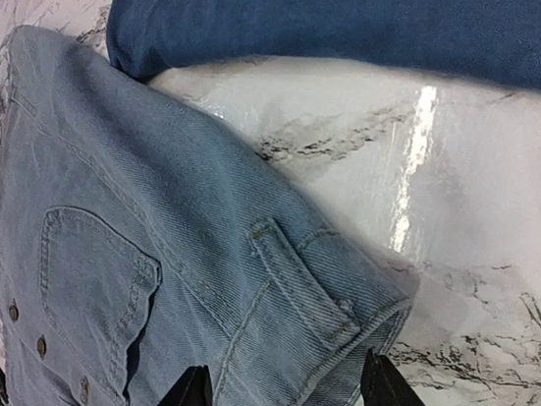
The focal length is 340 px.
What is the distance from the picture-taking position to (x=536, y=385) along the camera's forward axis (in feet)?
0.330

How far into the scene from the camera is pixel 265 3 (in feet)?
0.416

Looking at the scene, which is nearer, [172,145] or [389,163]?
[389,163]

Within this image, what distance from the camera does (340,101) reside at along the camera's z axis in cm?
13.9

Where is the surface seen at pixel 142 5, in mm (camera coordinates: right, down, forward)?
(-73, -113, 162)

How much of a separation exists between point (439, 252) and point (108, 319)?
20.2 centimetres

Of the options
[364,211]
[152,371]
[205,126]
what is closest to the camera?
[364,211]

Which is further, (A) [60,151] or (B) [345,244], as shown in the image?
(A) [60,151]

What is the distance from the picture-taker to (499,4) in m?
0.087

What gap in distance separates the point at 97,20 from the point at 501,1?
0.265 metres

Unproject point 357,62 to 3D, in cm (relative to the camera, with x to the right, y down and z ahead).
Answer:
(3.7, -6.1, 13.4)

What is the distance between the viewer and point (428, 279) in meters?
0.125

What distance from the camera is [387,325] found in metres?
0.116

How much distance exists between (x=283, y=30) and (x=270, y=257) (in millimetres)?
91

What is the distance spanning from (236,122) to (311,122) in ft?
0.128

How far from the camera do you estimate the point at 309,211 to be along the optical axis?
134 millimetres

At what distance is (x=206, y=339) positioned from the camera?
15.8 cm

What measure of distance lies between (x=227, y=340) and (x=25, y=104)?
0.969 ft

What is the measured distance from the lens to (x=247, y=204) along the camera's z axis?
14.1 centimetres

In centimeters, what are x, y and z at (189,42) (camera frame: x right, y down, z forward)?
(-3.8, -7.6, 14.5)

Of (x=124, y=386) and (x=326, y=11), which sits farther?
(x=124, y=386)

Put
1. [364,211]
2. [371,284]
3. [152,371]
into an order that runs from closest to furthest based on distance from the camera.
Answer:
[371,284] < [364,211] < [152,371]

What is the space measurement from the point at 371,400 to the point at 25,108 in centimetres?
35.8
